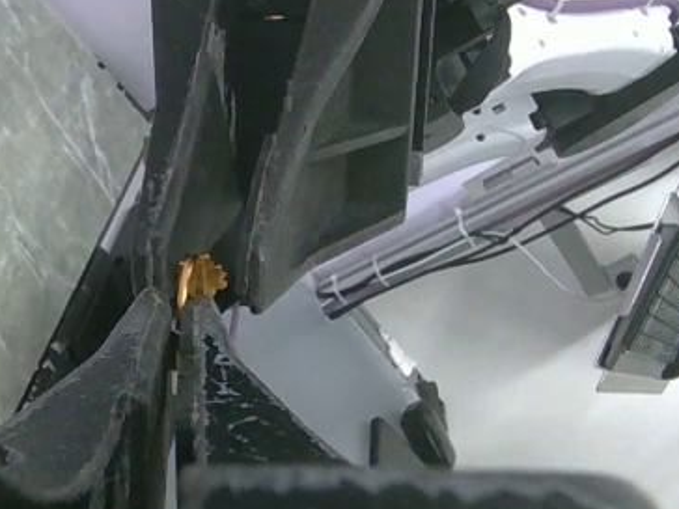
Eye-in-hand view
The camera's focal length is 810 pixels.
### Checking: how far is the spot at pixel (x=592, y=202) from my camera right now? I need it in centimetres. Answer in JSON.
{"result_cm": 90.1}

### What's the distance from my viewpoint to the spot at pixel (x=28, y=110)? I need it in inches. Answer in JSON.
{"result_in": 24.7}

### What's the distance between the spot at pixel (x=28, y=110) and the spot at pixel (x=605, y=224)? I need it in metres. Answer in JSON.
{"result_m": 0.624}

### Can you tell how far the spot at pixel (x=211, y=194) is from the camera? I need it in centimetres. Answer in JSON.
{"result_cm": 16.8}

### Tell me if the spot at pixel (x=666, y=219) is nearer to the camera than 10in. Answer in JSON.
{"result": false}

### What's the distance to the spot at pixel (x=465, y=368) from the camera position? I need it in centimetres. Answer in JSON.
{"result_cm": 122.2}

